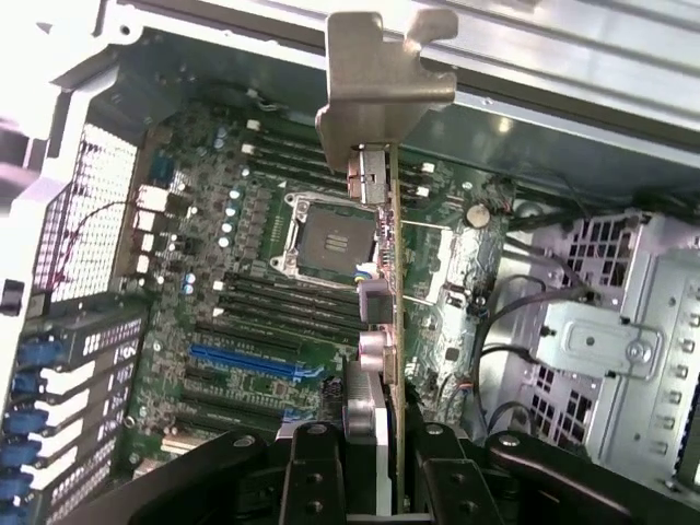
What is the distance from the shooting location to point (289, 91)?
28.8cm

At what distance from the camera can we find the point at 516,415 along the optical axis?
386mm

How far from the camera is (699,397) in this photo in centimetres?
30.3

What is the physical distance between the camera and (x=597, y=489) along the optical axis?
0.082 m

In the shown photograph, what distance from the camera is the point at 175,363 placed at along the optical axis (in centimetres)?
36.7

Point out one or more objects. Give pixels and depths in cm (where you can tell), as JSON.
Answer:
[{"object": "drive cage", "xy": [613, 350], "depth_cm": 29.9}, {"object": "gpu", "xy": [384, 328]}]

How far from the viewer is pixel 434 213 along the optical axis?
0.369 m

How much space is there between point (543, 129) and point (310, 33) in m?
0.132

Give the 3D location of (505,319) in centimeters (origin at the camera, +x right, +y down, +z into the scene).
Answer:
(14.1, 4.7, 38.6)

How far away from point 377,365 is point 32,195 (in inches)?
7.86

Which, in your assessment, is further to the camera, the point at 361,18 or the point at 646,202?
the point at 646,202

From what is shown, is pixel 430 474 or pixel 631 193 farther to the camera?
pixel 631 193

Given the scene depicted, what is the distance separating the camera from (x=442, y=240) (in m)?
0.326

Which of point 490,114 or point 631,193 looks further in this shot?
point 631,193

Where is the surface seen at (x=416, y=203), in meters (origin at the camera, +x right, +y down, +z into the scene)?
(0.057, -0.054, 0.367)

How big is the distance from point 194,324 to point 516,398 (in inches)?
11.69

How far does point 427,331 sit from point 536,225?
13.7 cm

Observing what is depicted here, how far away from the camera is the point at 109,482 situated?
0.355 m
